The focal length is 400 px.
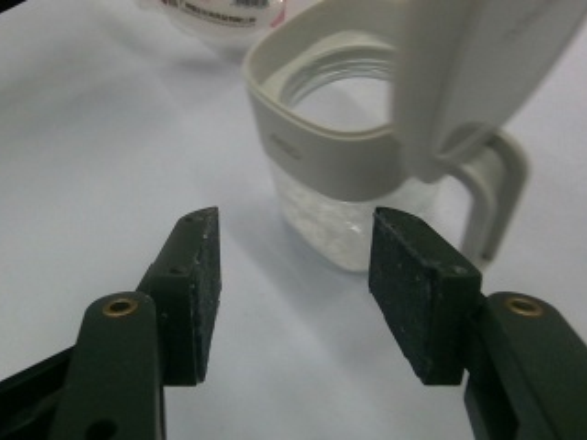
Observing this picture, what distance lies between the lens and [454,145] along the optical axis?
0.365ft

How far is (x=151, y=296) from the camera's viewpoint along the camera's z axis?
0.072 meters

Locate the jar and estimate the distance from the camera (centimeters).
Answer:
[336,156], 13.8 centimeters

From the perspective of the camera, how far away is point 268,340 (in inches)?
7.79

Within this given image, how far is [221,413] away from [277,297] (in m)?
0.061

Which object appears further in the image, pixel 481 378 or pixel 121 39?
pixel 121 39

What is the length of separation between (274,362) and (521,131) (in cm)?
19.7

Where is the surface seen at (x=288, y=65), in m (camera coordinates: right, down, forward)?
(-0.002, -0.067, 0.173)

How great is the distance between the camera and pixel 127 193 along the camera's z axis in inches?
10.47

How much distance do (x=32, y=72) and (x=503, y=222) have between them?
41.9 centimetres

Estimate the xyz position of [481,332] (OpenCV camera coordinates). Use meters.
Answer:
(0.032, 0.019, 0.070)

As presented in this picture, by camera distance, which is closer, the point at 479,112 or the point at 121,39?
the point at 479,112

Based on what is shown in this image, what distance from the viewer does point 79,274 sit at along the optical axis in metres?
0.236

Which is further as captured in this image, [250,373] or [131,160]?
[131,160]

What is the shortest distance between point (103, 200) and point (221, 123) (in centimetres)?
9.9

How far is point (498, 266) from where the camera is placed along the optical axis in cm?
20.3

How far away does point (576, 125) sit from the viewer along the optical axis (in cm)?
24.3

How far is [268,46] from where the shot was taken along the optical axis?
0.536 feet
